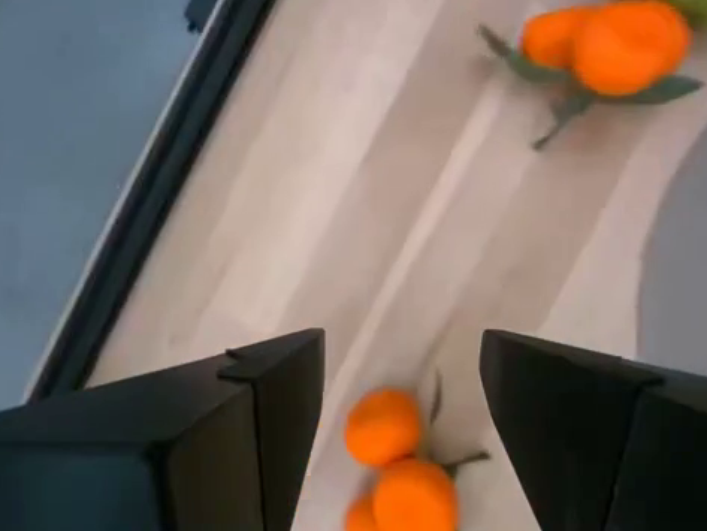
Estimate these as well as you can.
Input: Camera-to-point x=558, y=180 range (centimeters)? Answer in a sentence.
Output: The range from the camera to point x=558, y=180 is 28.6 cm.
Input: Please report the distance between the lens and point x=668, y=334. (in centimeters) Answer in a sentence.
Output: Point x=668, y=334 has a depth from the camera of 27.0 cm.
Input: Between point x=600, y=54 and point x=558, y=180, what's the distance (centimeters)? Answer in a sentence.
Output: Measured in 3D, the distance from point x=600, y=54 to point x=558, y=180 is 7.5 cm.
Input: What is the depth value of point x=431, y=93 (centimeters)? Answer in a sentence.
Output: The scene depth at point x=431, y=93 is 30.2 cm.
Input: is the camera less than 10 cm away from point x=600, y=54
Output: no
